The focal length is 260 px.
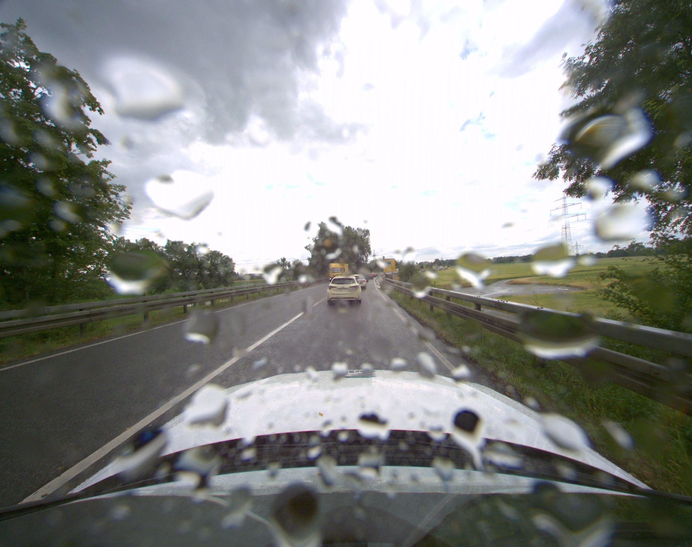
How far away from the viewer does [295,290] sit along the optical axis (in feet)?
81.9

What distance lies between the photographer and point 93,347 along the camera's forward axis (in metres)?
5.73

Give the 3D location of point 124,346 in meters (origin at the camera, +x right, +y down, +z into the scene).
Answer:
(-5.14, 1.66, 5.88)

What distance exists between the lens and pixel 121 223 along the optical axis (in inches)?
460

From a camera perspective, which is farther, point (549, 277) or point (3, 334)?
point (549, 277)

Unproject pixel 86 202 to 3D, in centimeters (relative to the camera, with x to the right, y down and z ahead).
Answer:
(-952, -245, 932)

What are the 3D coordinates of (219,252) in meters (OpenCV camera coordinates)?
(-23.49, -3.49, 46.19)

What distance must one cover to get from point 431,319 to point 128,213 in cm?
1510

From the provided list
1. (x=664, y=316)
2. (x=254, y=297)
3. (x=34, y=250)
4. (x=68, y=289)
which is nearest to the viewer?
(x=664, y=316)

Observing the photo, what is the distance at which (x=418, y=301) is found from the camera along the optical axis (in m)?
11.3

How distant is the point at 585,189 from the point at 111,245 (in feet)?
54.4

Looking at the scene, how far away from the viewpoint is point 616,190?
700cm

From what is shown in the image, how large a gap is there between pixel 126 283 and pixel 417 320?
71653mm

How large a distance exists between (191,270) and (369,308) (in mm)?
38948

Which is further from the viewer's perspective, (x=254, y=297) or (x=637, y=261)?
(x=254, y=297)

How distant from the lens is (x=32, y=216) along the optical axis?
756 cm

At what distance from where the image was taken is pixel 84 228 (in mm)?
8232

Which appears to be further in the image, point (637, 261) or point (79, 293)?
point (79, 293)

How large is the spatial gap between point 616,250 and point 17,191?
1271cm

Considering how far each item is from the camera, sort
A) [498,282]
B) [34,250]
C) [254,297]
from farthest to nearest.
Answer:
[498,282] > [254,297] > [34,250]

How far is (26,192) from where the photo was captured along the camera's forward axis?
679 centimetres

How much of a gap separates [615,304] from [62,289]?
51.6 feet

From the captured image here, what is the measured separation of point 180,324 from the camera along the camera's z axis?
825 centimetres
